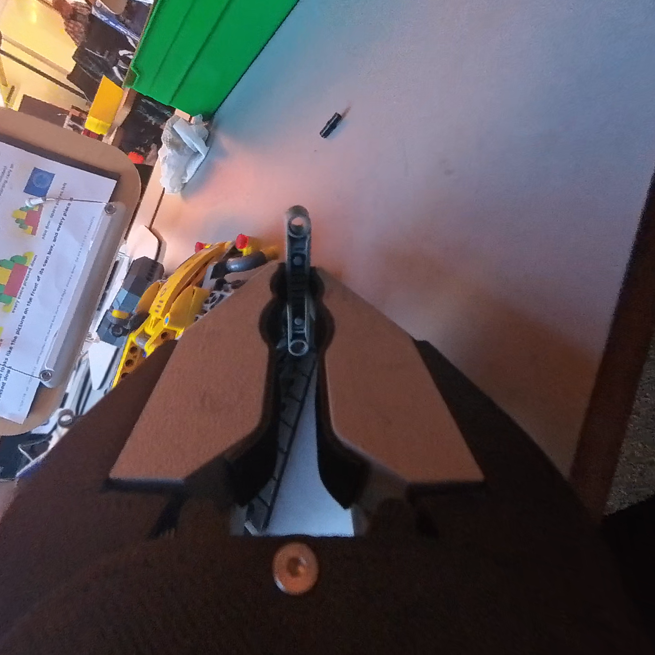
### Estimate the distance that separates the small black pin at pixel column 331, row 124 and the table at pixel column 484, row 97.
Around 10.0 cm

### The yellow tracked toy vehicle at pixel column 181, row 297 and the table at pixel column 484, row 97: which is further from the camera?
The yellow tracked toy vehicle

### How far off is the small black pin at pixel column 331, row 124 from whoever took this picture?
Around 22.3 cm

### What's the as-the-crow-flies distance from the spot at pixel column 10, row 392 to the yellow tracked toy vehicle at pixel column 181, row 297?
Around 34.6 cm

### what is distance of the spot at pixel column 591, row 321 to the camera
Around 10.5 cm

